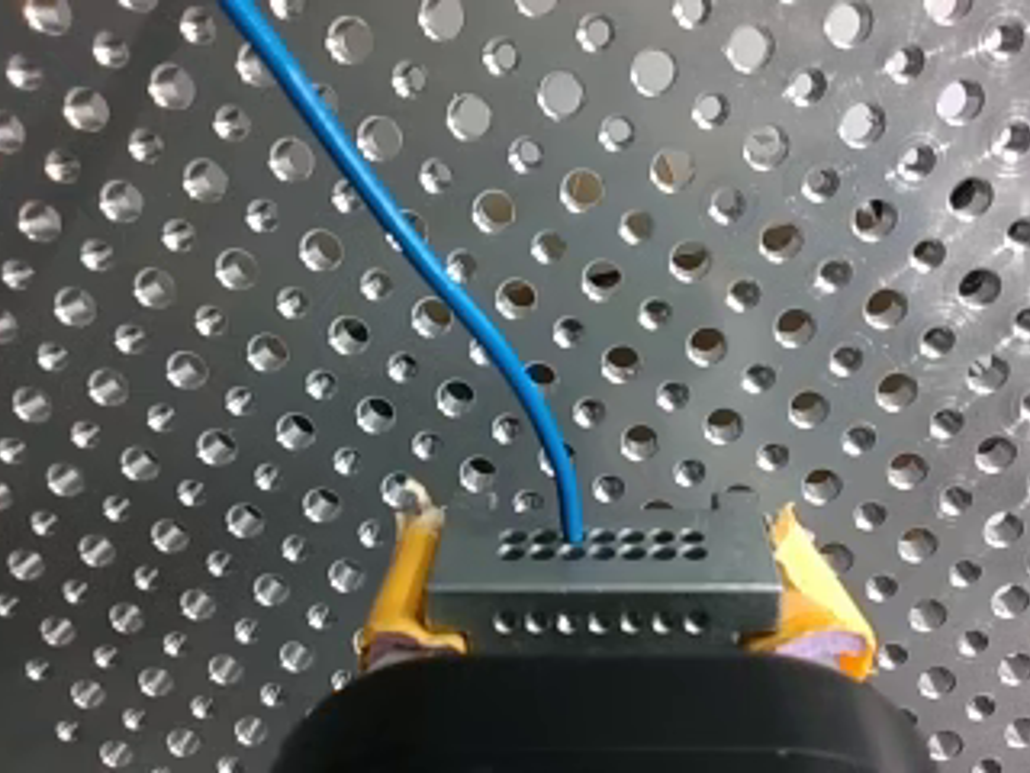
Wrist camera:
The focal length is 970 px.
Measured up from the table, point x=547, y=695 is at 14.9 centimeters.
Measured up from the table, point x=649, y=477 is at 0.0 centimeters.
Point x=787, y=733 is 15.1 centimeters above the table.
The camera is 21.5 centimeters above the table.
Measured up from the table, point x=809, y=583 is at 10.9 centimeters.
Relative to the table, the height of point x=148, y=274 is 0.0 centimeters.
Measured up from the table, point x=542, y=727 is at 15.1 centimeters.
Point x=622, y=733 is 15.1 centimeters above the table.
